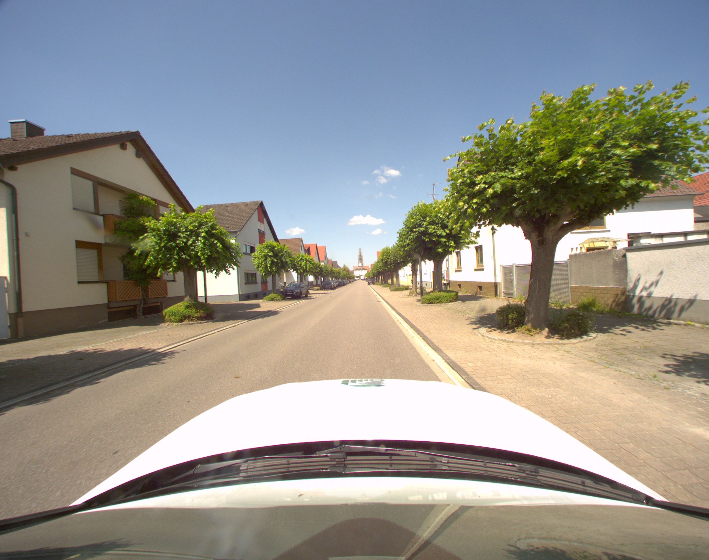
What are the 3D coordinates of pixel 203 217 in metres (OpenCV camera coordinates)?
(-6.68, -2.57, 11.36)

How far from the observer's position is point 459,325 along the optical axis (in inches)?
306

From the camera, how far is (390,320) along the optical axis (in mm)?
9854

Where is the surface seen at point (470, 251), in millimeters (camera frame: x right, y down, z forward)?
(7322, -1745, 17431)

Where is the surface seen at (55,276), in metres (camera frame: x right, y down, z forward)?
(-10.81, -0.08, 9.43)

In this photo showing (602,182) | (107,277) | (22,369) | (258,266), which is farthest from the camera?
(258,266)

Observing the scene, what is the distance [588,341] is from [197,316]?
518 inches

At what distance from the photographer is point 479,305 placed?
37.4 ft

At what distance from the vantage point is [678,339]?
486cm

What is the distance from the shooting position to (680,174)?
4397 millimetres

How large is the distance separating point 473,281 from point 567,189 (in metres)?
13.5

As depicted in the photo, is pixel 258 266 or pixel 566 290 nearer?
pixel 566 290

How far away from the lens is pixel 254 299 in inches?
956

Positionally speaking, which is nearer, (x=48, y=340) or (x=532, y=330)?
(x=532, y=330)

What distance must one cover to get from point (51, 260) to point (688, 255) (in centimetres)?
1841

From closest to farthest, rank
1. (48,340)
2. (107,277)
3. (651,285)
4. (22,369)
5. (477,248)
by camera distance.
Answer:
1. (22,369)
2. (651,285)
3. (48,340)
4. (107,277)
5. (477,248)

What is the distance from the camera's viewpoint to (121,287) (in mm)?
11621

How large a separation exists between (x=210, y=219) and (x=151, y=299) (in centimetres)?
567

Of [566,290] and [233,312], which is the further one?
[233,312]

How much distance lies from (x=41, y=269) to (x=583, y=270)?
18127mm

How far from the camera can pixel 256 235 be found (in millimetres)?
27685

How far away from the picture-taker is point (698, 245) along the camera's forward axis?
18.6 feet

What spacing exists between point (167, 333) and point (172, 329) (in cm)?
69
